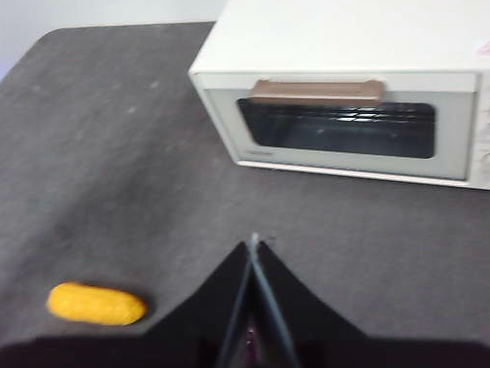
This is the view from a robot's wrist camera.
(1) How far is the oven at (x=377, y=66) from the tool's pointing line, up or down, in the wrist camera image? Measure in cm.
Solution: 1.1 cm up.
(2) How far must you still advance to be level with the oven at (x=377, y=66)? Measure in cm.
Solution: About 30.4 cm.
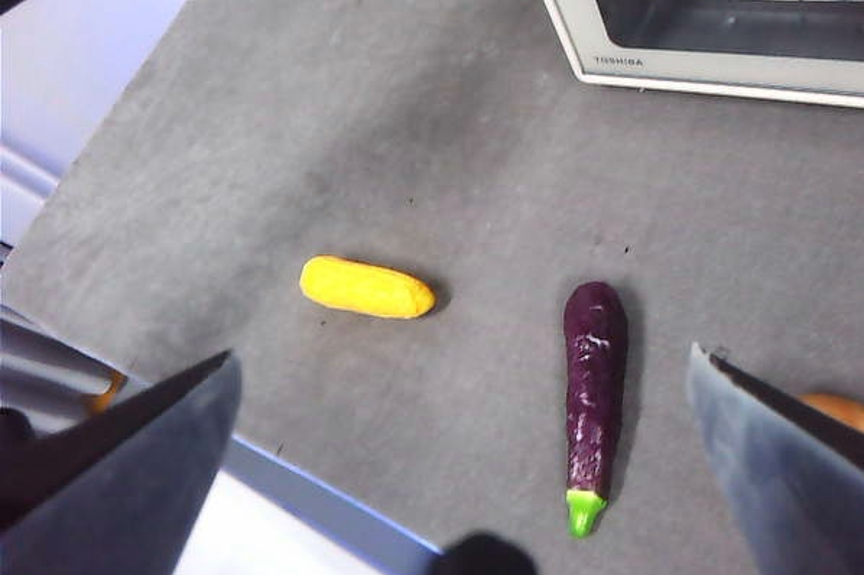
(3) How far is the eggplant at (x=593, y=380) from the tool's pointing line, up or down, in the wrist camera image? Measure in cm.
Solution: 17.0 cm down.
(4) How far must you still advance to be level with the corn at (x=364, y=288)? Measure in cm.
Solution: About 37.2 cm.
